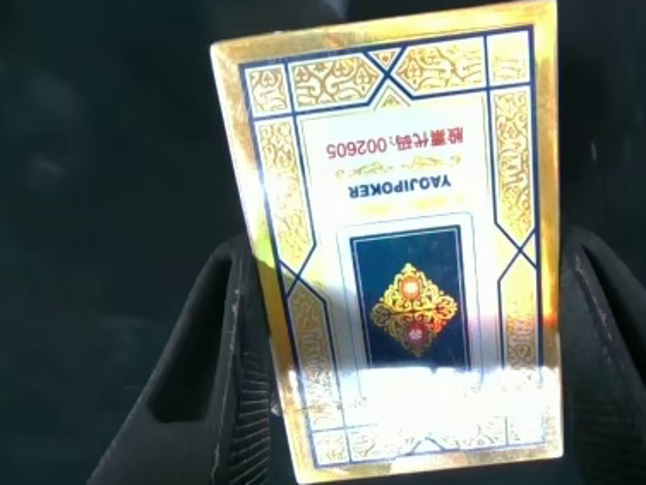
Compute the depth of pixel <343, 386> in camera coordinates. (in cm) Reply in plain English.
The z-distance from the camera to pixel <343, 386> is 11.2 cm.
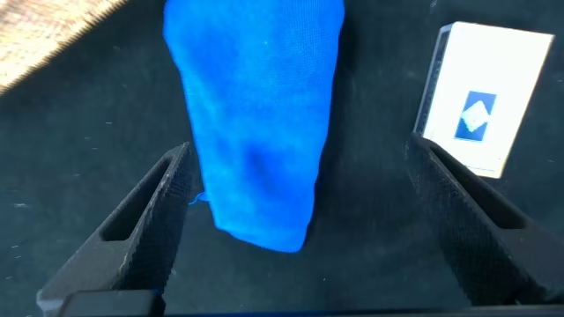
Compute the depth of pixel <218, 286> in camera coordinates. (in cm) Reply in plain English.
The z-distance from the camera to pixel <218, 286> is 25.1 cm.
